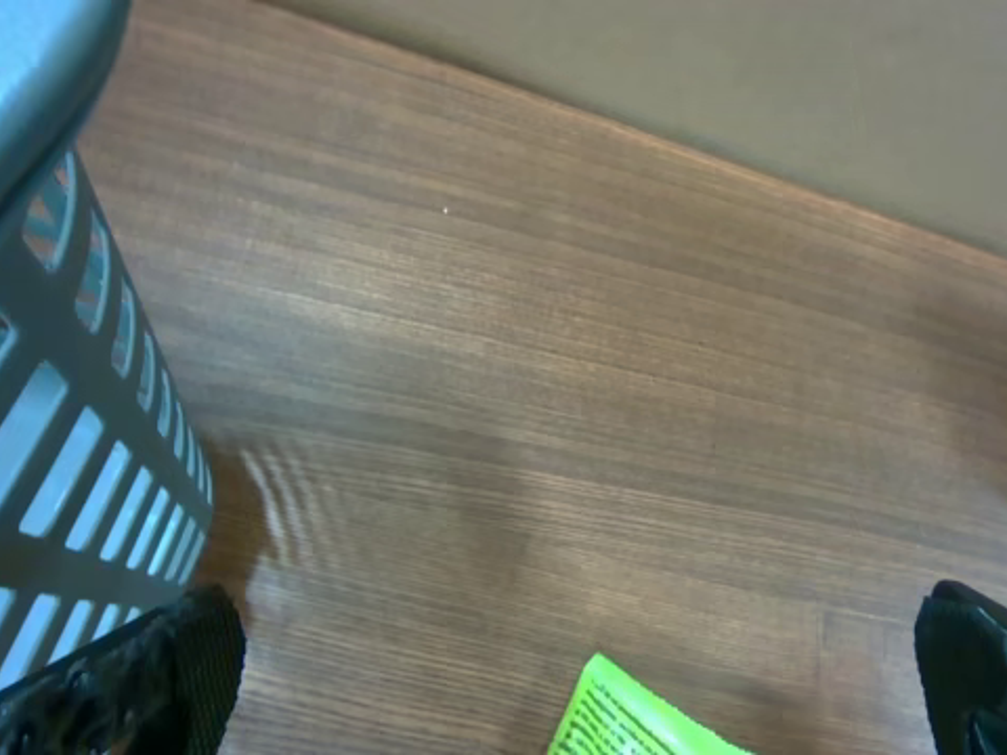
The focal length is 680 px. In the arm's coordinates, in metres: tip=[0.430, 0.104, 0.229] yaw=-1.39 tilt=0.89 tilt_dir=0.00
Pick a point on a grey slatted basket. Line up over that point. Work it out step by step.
Grey slatted basket: pixel (89, 437)
Spot straight below the gripper: (463, 659)
Error right in the image ≈ -0.099 m
Error up in the image ≈ 0.042 m
Image right, in the arm's axes = (cos(yaw), sin(yaw)) = (cos(-1.39), sin(-1.39)) = (0.180, -0.984)
Image up, in the arm's axes = (-sin(yaw), cos(yaw)) = (0.984, 0.180)
Move = error right × image right + error up × image up = -0.099 × (0.180, -0.984) + 0.042 × (0.984, 0.180) = (0.024, 0.105) m
New position = tip + move = (0.430, 0.104) + (0.024, 0.105) = (0.454, 0.209) m
Length of the move = √(0.024² + 0.105²) = 0.108 m
Lined up before moving (within 0.02 m)? 0.108 ≥ 0.02, so no
